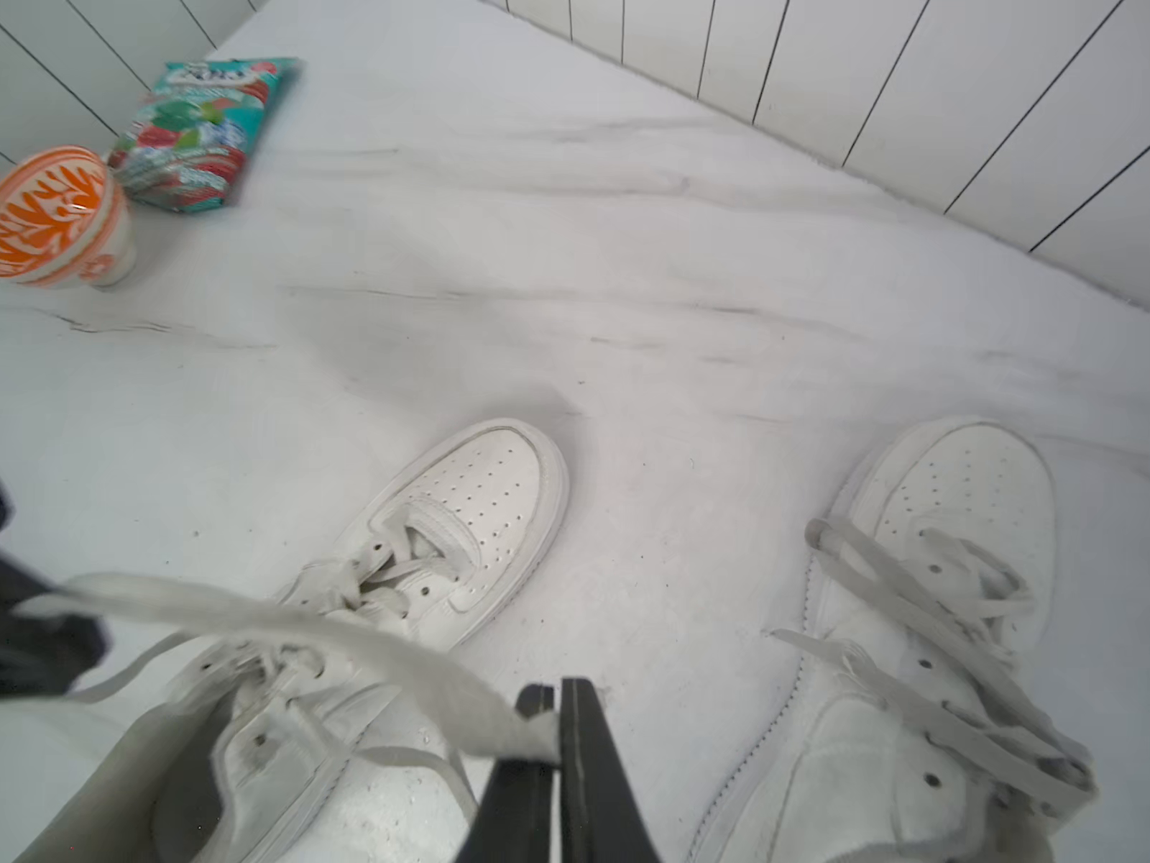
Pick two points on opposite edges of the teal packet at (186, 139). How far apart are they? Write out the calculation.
Actual span ~ 15.1 cm
Endpoints: (152, 203), (231, 60)
Span in pixels = sqrt((231 - 152)**2 + (203 - 60)**2) = 163 px
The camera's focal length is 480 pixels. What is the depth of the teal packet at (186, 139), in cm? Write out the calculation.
Distance = focal length * actual span / span in pixels = 480 * 15.1 / 163 = 44.5 cm
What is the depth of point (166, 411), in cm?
36.2
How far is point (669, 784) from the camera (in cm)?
25.0
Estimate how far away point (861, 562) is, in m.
0.238
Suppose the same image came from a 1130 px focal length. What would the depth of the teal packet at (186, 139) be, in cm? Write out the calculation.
Distance = focal length * actual span / span in pixels = 1130 * 15.1 / 163 = 104.7 cm
